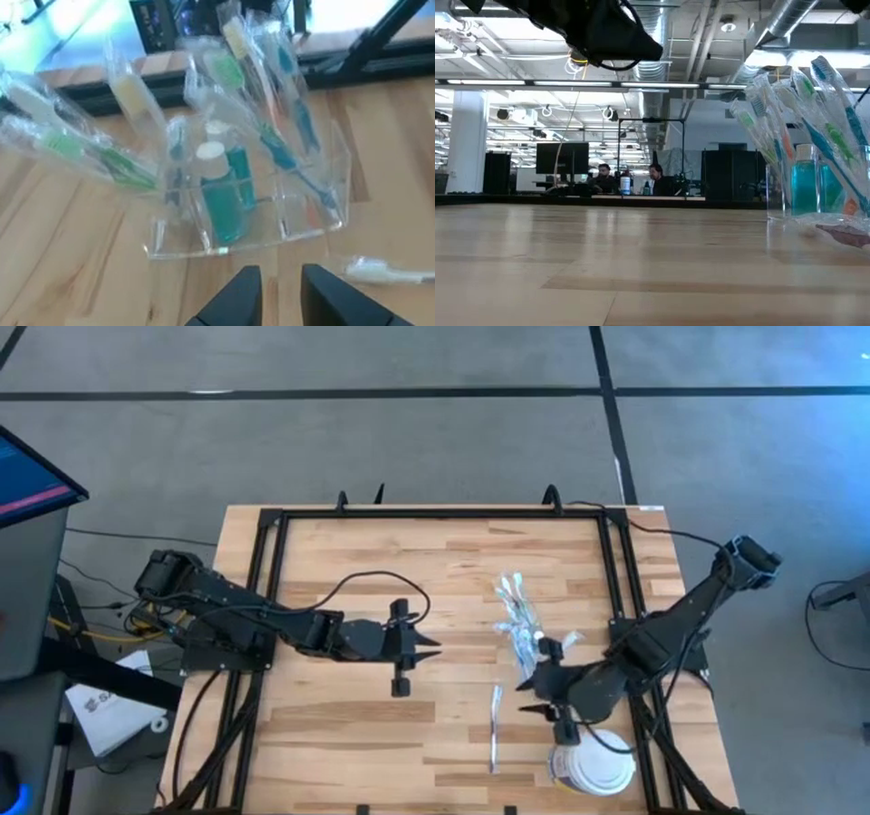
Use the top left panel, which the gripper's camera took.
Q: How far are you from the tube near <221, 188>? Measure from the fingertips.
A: 0.215 m, roughly.
